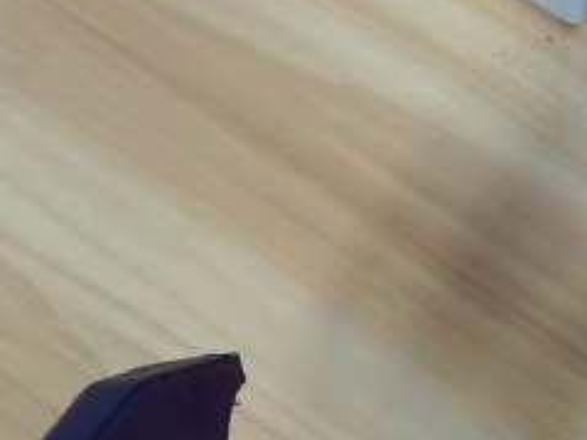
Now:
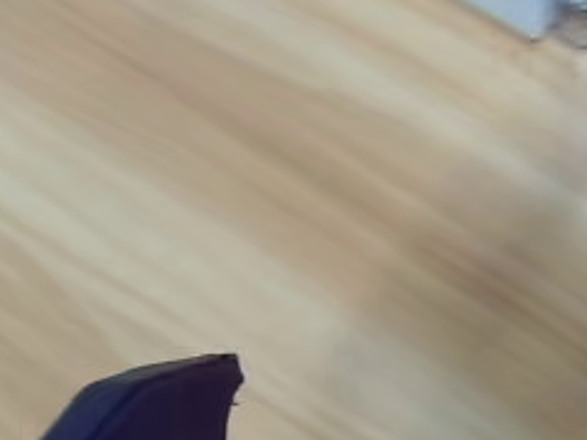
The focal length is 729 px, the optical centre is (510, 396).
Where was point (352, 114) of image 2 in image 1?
[364, 109]
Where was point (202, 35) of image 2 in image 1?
[193, 14]
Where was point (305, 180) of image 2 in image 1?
[312, 185]
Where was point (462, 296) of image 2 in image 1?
[488, 319]
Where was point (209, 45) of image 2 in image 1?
[201, 25]
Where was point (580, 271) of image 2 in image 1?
out of view
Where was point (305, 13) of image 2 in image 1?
out of view
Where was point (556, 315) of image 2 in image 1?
out of view
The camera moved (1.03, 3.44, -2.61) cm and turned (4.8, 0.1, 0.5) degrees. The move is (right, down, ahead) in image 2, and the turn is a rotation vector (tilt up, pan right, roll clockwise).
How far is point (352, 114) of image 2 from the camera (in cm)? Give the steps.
Match in image 1: (364, 109)
Lens distortion: small
Without the rotation = (364, 109) rotated by (-4.8, -0.1, -0.5) degrees = (365, 179)
Shift in y = 179 - 114 = 65 px
Pixels from centre = 179 - 396 = -217 px
Depth = (focal length * move down - pixels from centre * move ahead) / shift = (729 * 3.44 - (-217) * (-2.61)) / 65 = (2507.76 - 566.37) / 65 = 1941.39 / 65 = 29.9 cm
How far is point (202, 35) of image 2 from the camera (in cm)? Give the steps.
Match in image 1: (193, 14)
Lens distortion: small
Without the rotation = (193, 14) rotated by (-4.8, -0.1, -0.5) degrees = (201, 91)
Shift in y = 91 - 35 = 56 px
Pixels from centre = 91 - 396 = -305 px
Depth = (focal length * move down - pixels from centre * move ahead) / shift = (729 * 3.44 - (-305) * (-2.61)) / 56 = (2507.76 - 796.05) / 56 = 1711.71 / 56 = 30.6 cm
